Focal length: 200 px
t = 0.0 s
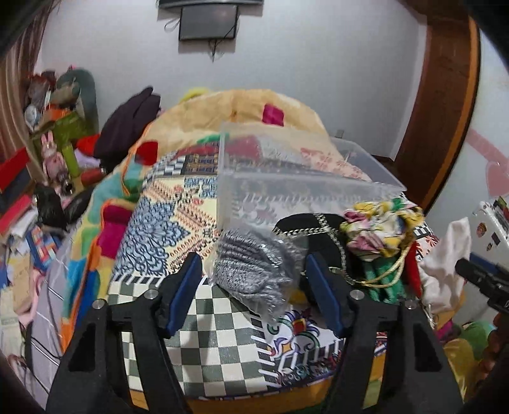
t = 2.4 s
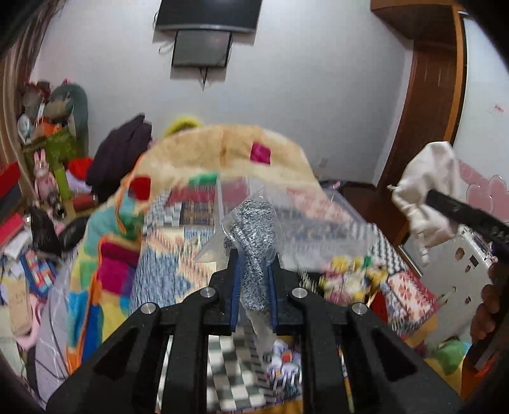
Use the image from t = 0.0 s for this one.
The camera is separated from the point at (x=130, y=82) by 104.6 cm.
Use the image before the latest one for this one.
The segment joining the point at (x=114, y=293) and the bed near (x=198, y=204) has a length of 14.9 cm.
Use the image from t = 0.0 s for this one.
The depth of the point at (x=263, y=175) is 17.6 cm.
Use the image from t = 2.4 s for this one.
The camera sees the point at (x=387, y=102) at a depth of 152.1 cm.
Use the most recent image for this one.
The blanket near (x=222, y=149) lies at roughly 69.6 cm from the camera.
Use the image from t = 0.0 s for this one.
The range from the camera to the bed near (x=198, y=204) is 24.3 cm.
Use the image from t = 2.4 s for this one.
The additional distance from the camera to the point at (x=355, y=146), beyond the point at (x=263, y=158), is 104.1 cm.
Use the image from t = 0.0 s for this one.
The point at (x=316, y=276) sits 8.9 cm from the camera.
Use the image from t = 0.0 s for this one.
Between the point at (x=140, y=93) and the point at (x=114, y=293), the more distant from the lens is the point at (x=140, y=93).
